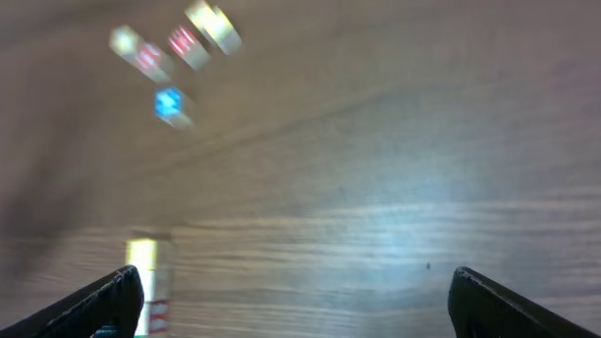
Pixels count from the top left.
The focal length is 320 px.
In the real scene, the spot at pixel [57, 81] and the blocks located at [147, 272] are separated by 40.6 centimeters, point to point.
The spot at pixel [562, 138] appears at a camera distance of 27.2 centimeters.
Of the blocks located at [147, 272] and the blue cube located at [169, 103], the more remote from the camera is the blue cube.
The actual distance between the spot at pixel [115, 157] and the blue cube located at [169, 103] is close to 12.0 centimeters.
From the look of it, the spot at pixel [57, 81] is 51.7 centimeters from the camera.
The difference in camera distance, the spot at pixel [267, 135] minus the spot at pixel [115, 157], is -6.2 centimeters.
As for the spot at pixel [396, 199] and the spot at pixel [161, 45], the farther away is the spot at pixel [161, 45].
